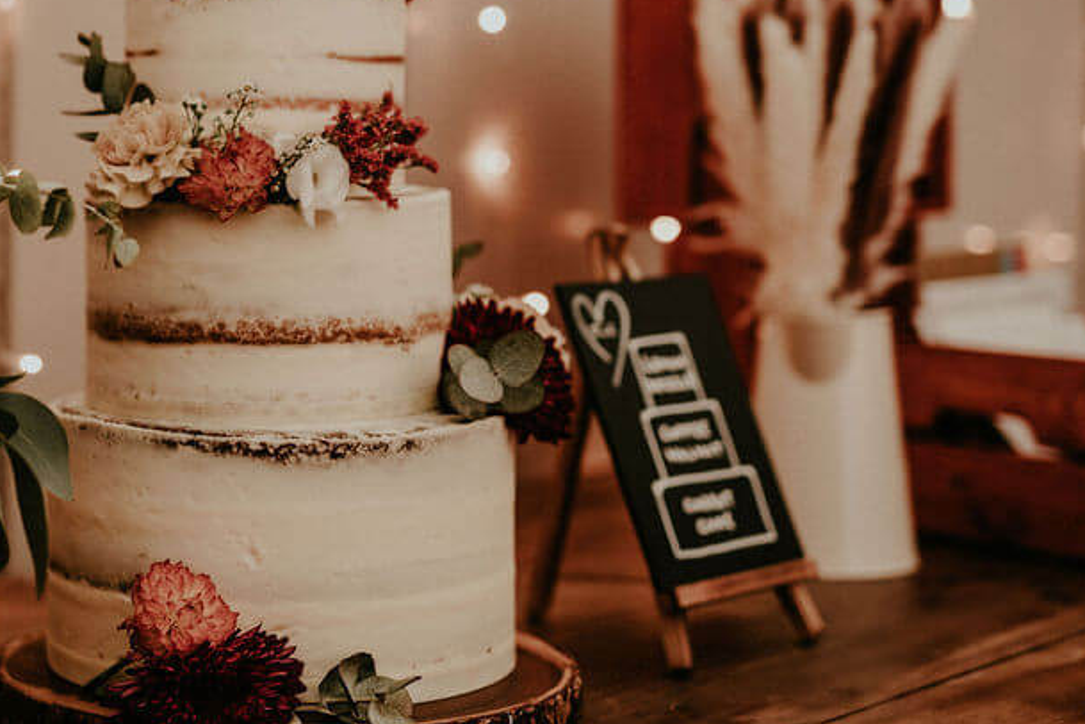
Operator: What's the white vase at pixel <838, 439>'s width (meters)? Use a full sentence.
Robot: The width across the white vase at pixel <838, 439> works out to 0.090 meters.
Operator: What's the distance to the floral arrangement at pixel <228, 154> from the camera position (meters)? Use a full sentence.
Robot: The camera is separated from the floral arrangement at pixel <228, 154> by 1.346 meters.
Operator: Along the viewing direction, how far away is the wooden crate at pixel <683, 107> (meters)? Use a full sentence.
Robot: The estimated depth of the wooden crate at pixel <683, 107> from the camera is 1.928 meters.
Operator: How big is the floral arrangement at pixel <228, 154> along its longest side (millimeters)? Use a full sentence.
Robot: The estimated length of the floral arrangement at pixel <228, 154> is 179 millimeters.
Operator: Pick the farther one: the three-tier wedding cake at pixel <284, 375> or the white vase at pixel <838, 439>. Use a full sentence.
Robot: Seen from the camera, of the three-tier wedding cake at pixel <284, 375> and the white vase at pixel <838, 439> the further one is the white vase.
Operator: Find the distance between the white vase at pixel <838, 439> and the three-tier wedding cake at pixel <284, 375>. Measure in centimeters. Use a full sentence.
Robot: The straight-line distance between the white vase at pixel <838, 439> and the three-tier wedding cake at pixel <284, 375> is 53.1 centimeters.
